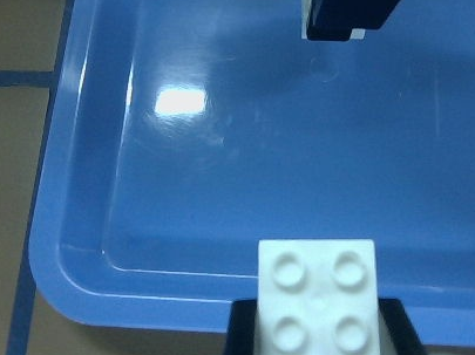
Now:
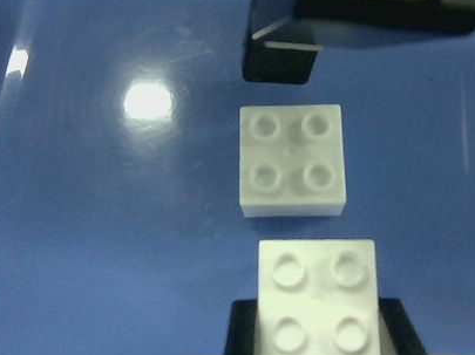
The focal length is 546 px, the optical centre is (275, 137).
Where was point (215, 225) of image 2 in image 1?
[281, 70]
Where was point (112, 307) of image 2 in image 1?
[224, 118]
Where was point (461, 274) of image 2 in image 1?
[430, 86]
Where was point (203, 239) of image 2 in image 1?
[275, 78]
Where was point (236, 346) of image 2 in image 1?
on the gripper
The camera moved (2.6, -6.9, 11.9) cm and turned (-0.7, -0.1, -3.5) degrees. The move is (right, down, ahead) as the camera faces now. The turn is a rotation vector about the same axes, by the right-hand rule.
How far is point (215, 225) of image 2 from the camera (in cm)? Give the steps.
Same point in image 1: (281, 70)
Lens distortion: small
Corrected for the turn = (281, 70) rotated by (0.7, 0.1, 3.5) degrees = (286, 64)
Shift in y = 64 - 225 = -161 px
Pixels from centre = 64 - 137 = -73 px
Depth = (focal length * move down - pixels from centre * move ahead) / shift = (546 * (-6.9) - (-73) * 11.9) / (-161) = (-3767.4 - (-868.7)) / (-161) = -2898.7 / (-161) = 18.0 cm
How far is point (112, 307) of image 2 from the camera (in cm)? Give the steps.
Same point in image 1: (224, 118)
Lens distortion: small
Corrected for the turn = (224, 118) rotated by (0.7, 0.1, 3.5) degrees = (226, 108)
Shift in y = 108 - 307 = -199 px
Pixels from centre = 108 - 137 = -29 px
Depth = (focal length * move down - pixels from centre * move ahead) / shift = (546 * (-6.9) - (-29) * 11.9) / (-199) = (-3767.4 - (-345.1)) / (-199) = -3422.3 / (-199) = 17.2 cm
